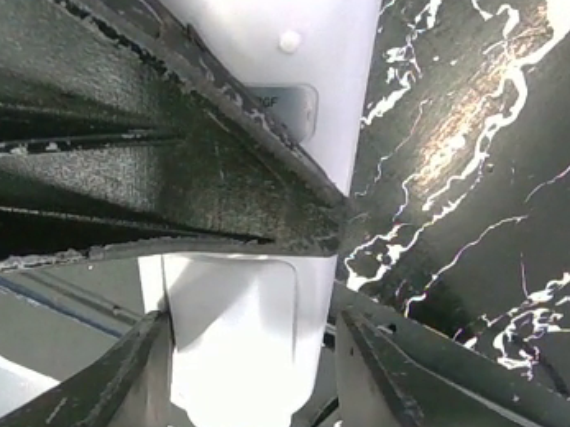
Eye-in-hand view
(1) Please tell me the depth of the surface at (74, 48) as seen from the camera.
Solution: 91 mm.
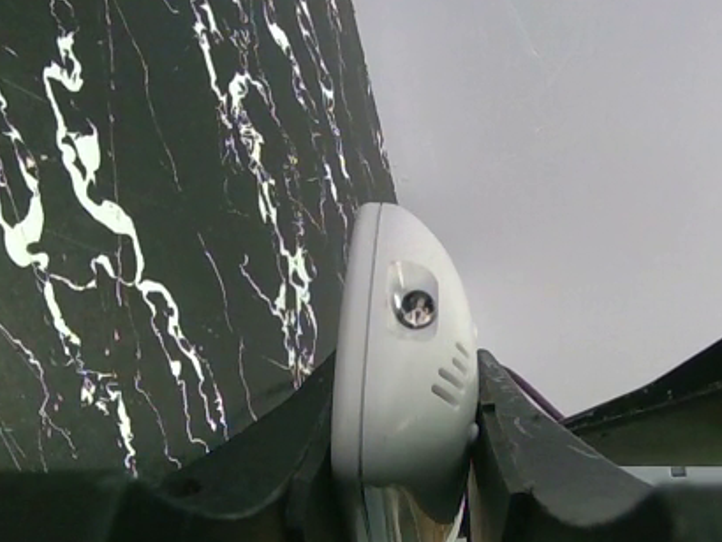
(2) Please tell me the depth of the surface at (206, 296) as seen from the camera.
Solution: 337 mm.
